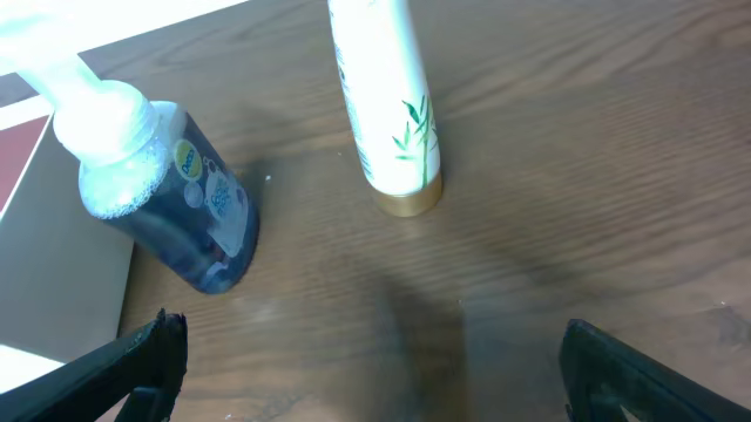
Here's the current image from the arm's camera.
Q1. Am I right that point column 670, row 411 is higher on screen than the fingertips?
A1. No.

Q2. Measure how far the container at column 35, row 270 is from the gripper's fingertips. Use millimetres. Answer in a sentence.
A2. It measures 219 millimeters.

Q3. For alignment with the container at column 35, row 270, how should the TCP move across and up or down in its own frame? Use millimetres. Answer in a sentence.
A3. It's 187 millimeters to the left and 47 millimeters down in the gripper's frame.

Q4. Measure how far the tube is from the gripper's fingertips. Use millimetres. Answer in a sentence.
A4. It measures 123 millimeters.

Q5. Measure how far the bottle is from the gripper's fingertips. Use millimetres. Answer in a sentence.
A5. It measures 149 millimeters.

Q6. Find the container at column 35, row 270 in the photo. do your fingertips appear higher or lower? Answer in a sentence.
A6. In the photo, the fingertips appear lower than the container at column 35, row 270.

